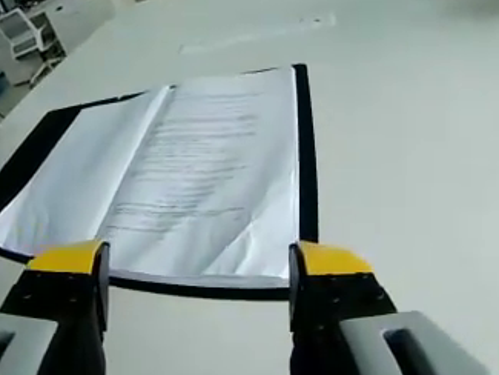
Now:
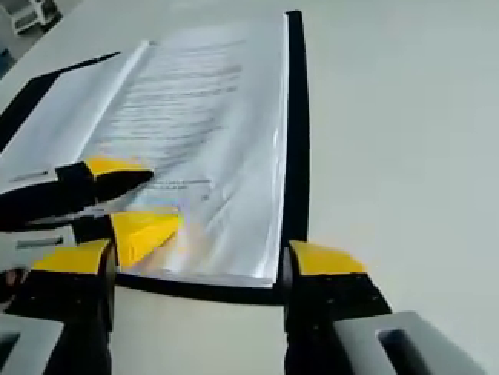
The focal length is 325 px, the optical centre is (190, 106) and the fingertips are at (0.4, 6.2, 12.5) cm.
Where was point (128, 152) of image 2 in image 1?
[162, 184]
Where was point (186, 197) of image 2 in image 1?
[218, 221]
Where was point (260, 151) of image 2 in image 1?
[278, 185]
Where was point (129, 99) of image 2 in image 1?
[158, 137]
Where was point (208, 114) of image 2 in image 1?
[231, 154]
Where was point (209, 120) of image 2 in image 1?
[233, 159]
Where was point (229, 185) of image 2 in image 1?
[254, 211]
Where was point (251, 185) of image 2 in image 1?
[272, 212]
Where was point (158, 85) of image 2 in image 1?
[184, 126]
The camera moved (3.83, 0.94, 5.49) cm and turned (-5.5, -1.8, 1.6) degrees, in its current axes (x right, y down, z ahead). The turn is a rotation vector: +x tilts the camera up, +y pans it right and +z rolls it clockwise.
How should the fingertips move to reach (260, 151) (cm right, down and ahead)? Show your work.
Match in image 1: (278, 185)
Lens distortion: too large to triangulate
Estimated depth ~ 21.0 cm
Right of the camera = (x - centre x) * depth / focal length = (260 - 190) * 21.0 / 325 = 4.5 cm
Down from the camera = (y - centre y) * depth / focal length = (151 - 106) * 21.0 / 325 = 2.9 cm
From the fingertips = (right, down, depth) - fingertips = (4.5, 2.9, 21.0) - (0.4, 6.2, 12.5) = (4.1, -3.3, 8.5) cm
Between the fingers? no
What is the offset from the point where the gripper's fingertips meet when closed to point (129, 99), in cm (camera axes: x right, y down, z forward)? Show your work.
Match in image 1: (158, 137)
Lens distortion: small
Corrected for the turn = (158, 137) rotated by (5.5, 1.8, -1.6) degrees = (169, 106)
Disparity in x = 169 - 129 = 40 px
Pixels from centre = 169 - 190 = -21 px
Depth = (focal length * move right - pixels from centre * move ahead) / disparity = (325 * 3.83 - (-21) * 5.49) / 40 = (1244.75 - (-115.29)) / 40 = 1360.04 / 40 = 34.0 cm
Right of the camera = (x - centre x) * depth / focal length = (129 - 190) * 34.0 / 325 = -6.4 cm
Down from the camera = (y - centre y) * depth / focal length = (99 - 106) * 34.0 / 325 = -0.7 cm
From the fingertips = (right, down, depth) - fingertips = (-6.4, -0.7, 34.0) - (0.4, 6.2, 12.5) = (-6.8, -6.9, 21.5) cm
Between the fingers? no
